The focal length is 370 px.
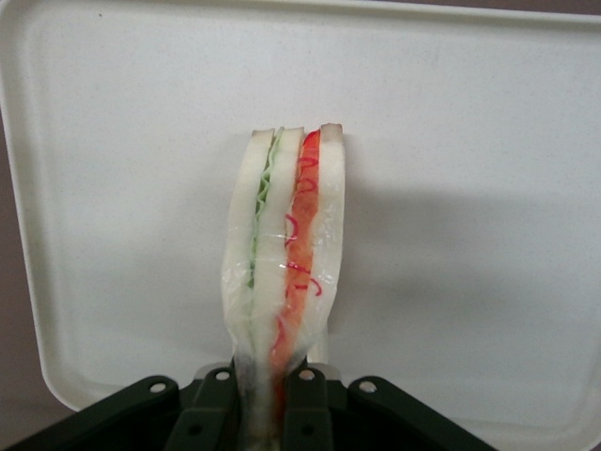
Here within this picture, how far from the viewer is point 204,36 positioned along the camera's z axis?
194mm

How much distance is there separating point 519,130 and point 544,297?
10.4 cm

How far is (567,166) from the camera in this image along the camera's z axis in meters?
0.202

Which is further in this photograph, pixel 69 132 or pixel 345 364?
pixel 345 364

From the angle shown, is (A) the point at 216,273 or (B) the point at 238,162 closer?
(B) the point at 238,162

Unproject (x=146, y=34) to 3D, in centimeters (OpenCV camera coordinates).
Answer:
(-8.4, -10.6, 19.5)

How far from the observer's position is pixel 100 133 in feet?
0.692

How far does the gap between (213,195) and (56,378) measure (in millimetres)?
175

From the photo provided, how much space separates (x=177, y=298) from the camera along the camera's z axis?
0.238 meters

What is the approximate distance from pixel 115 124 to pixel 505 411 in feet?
1.022

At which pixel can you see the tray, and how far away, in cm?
(488, 113), 19.6 cm

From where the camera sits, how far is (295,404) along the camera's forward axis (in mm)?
99

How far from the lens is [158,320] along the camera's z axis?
244 millimetres

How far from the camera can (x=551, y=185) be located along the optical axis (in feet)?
0.672

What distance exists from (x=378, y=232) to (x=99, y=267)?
180mm

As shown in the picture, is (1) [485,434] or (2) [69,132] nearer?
(2) [69,132]

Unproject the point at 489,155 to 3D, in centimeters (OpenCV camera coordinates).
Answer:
(10.4, -4.2, 20.2)

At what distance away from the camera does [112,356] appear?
0.832 ft

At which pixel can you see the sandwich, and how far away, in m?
(286, 254), 0.143 m
